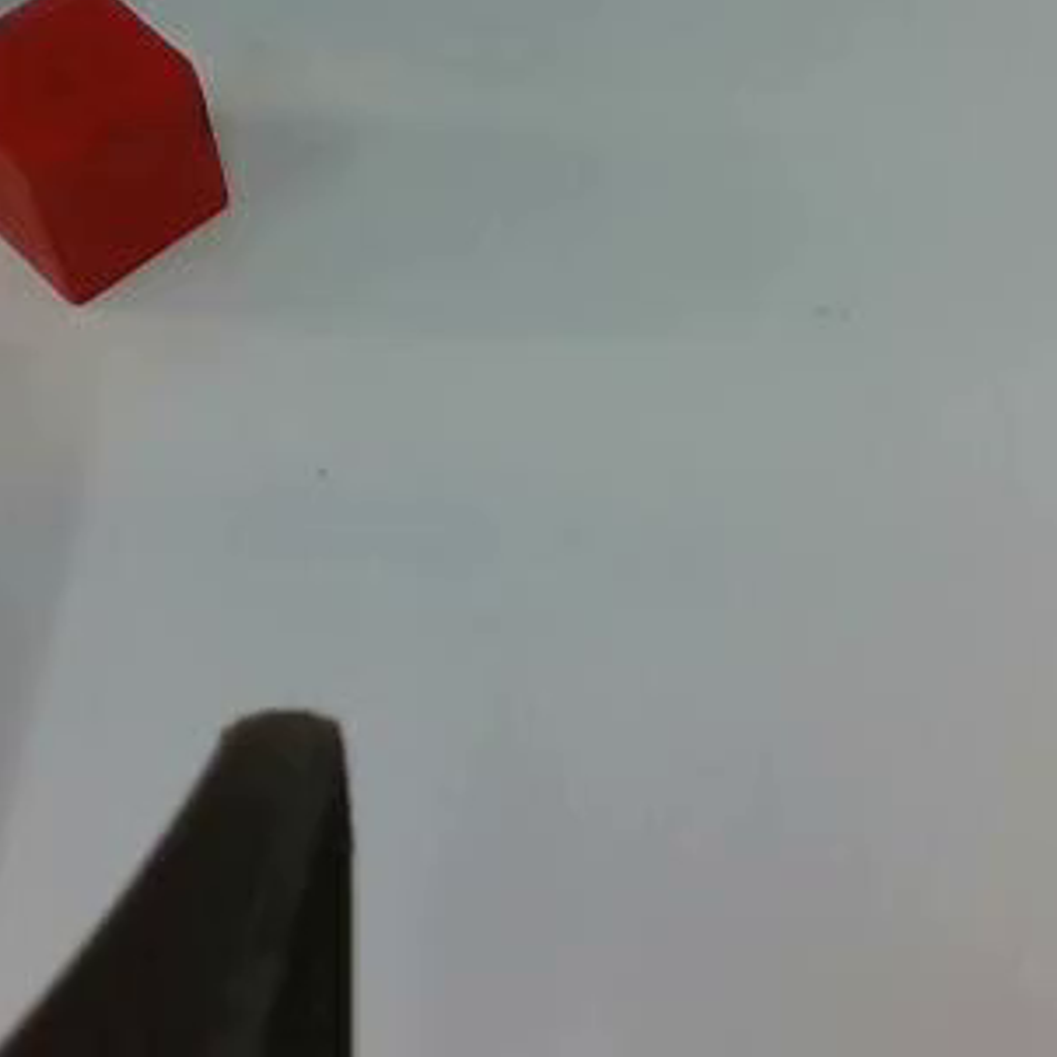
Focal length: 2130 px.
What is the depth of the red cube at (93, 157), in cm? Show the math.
Real size: about 6.7 cm
Endpoints: (8, 14), (153, 257)
Apparent size = sqrt((153 - 8)^2 + (257 - 14)^2) = 283 px
Depth = focal length * real size / apparent size = 2130 * 6.7 / 283 = 50.4 cm
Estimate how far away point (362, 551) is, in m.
0.458
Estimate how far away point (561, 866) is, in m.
0.408
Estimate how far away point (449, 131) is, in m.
0.539
